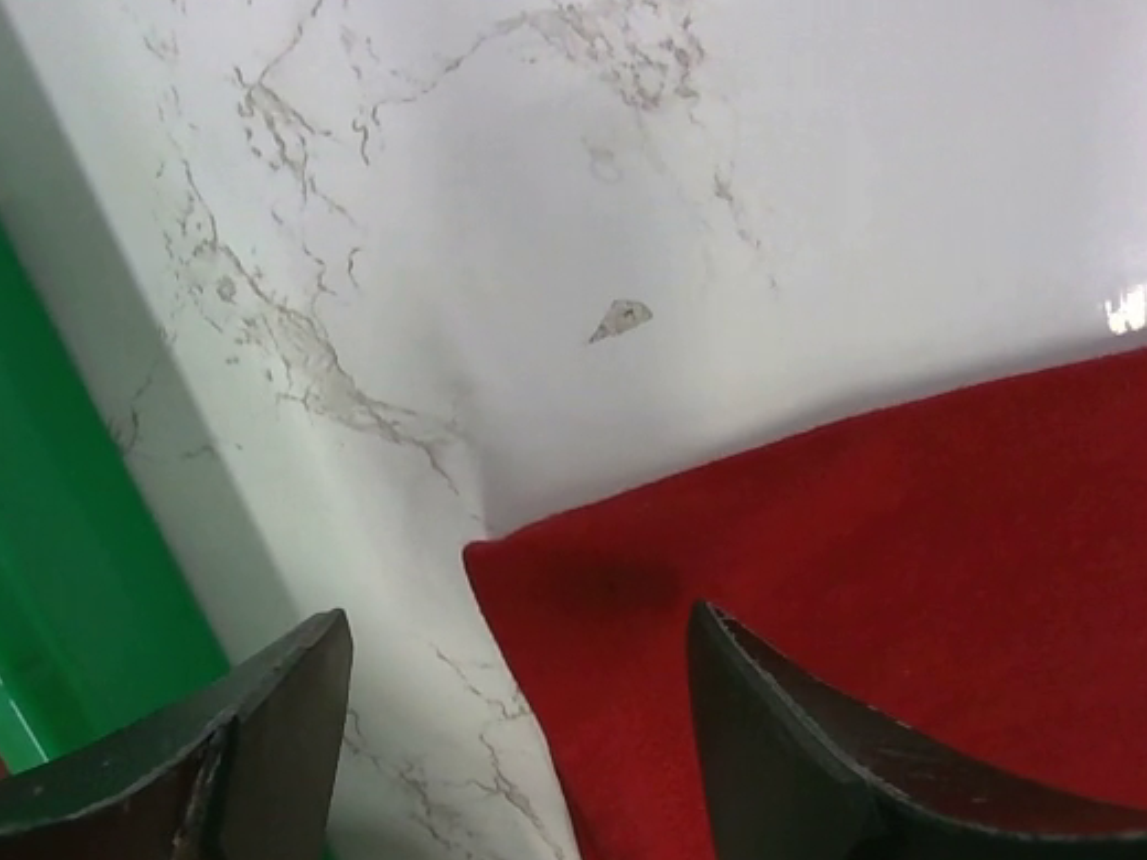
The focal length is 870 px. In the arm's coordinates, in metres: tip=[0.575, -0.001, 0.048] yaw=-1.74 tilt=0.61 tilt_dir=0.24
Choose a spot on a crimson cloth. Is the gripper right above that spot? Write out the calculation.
Crimson cloth: pixel (989, 556)
Going straight down, the gripper lands at: (547, 574)
Gap right in the picture ≈ 0.078 m
Gap up in the picture ≈ 0.010 m
Picture right, in the arm's axes = (cos(yaw), sin(yaw)) = (cos(-1.74), sin(-1.74)) = (-0.168, -0.986)
Picture up, in the arm's axes = (-sin(yaw), cos(yaw)) = (0.986, -0.168)
Move = gap right · picture right + gap up · picture up = 0.078 · (-0.168, -0.986) + 0.010 · (0.986, -0.168) = (-0.003, -0.079) m
Goal = tip + move = (0.575, -0.001) + (-0.003, -0.079) = (0.572, -0.080) m
Distance to move = √((-0.003)² + (-0.079)²) = 0.079 m
Lined up (within 0.02 m)? 0.079 ≥ 0.02, so no
